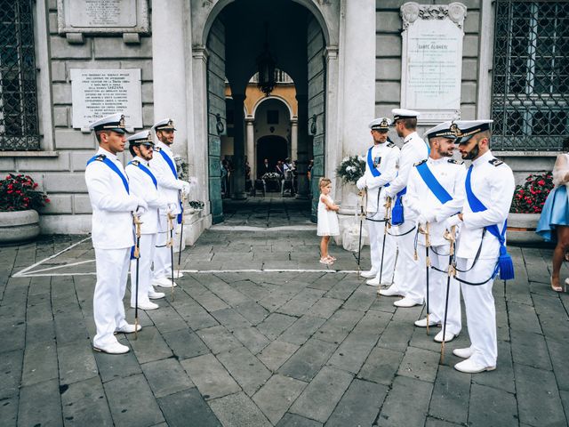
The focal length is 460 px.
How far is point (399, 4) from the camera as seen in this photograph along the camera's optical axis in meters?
8.46

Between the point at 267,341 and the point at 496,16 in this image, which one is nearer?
the point at 267,341

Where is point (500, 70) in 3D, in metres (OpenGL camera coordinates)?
(4.12, 2.73, -8.81)

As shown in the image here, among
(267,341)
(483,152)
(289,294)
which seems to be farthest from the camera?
(289,294)

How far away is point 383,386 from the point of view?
3402mm

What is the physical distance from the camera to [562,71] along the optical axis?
8.91 metres

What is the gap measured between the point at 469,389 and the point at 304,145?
1288 cm

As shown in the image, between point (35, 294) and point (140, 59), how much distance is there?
5.05m

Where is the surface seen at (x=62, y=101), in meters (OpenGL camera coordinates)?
(-4.29, 2.16, -8.92)

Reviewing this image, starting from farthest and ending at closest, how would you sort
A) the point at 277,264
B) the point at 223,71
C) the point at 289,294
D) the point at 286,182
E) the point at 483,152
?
1. the point at 286,182
2. the point at 223,71
3. the point at 277,264
4. the point at 289,294
5. the point at 483,152

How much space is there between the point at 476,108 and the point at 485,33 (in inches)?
54.2

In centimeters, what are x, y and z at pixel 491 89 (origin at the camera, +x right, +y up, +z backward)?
(392, 235, -874)

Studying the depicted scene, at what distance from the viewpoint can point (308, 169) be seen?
1581 cm

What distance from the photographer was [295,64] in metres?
14.4

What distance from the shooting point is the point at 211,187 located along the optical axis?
382 inches

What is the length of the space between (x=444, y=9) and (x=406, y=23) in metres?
0.74

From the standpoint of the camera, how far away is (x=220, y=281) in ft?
19.8

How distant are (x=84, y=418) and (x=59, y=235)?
6.86 metres

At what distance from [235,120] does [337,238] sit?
8.85 m

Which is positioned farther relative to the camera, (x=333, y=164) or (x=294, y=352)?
(x=333, y=164)

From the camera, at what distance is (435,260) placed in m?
4.45

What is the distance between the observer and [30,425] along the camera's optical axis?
2941mm

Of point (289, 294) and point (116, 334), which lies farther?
point (289, 294)
